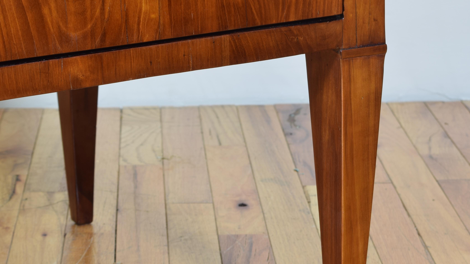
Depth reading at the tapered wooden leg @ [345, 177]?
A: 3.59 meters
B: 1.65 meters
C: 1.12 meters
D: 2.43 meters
C
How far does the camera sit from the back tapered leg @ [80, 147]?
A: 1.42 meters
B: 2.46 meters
A
